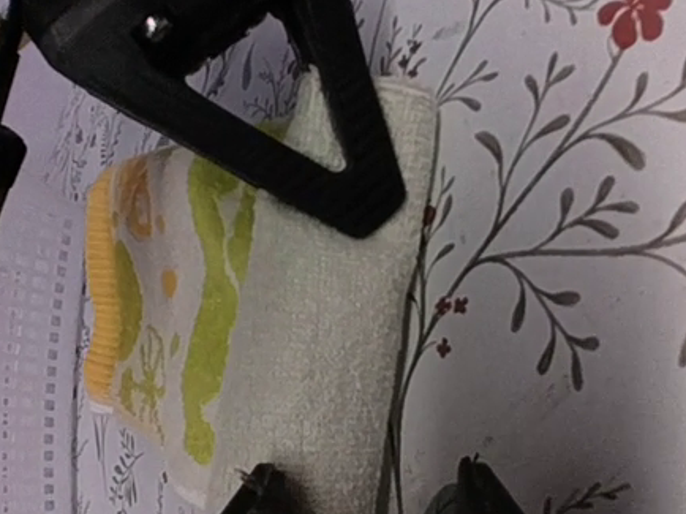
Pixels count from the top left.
Seen from the wrist camera, the yellow-green towel at x=329, y=364 is offset from the fingertips by 0.4 in left.
In the end effector frame, the vertical misalignment between the approach axis and the yellow-green towel at x=329, y=364 is 0.4 in up.
